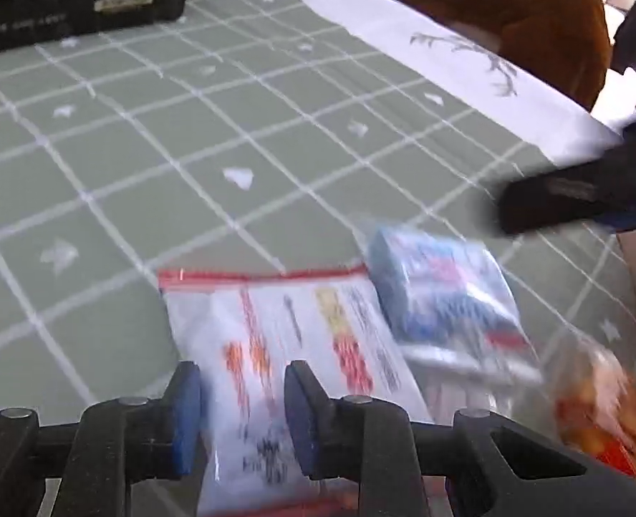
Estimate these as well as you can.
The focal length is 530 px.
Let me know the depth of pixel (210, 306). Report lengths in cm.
18.9 centimeters from the camera.
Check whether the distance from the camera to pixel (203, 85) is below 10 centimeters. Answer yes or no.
No.
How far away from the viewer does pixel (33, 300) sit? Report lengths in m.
The camera is 0.183 meters from pixel (33, 300).
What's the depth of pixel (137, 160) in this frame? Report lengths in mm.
Depth: 253 millimeters.
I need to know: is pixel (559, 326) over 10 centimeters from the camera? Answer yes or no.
Yes.
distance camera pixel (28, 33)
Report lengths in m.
Maybe 0.301 meters.
